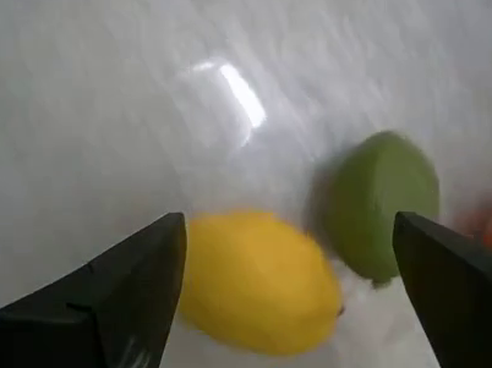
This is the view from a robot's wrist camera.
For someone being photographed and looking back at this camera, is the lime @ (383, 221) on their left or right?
left
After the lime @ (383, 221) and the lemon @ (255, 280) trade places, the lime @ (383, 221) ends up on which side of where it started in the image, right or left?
left
